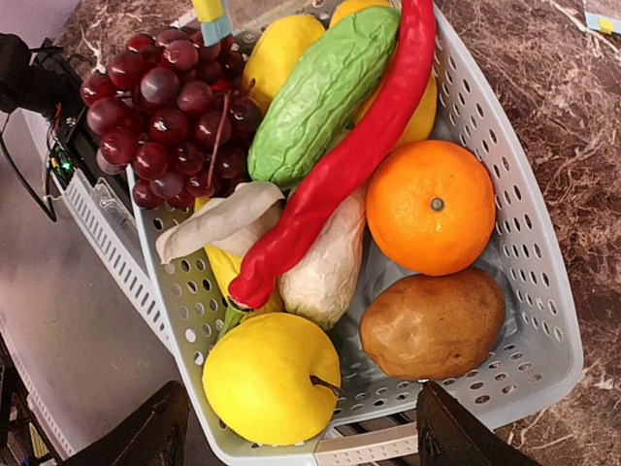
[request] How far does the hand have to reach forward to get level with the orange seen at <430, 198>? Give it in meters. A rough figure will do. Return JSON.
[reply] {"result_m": 0.08}
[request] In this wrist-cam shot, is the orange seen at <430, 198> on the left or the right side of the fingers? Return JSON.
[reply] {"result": "right"}
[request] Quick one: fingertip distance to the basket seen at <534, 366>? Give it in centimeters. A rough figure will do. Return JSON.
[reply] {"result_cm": 13}
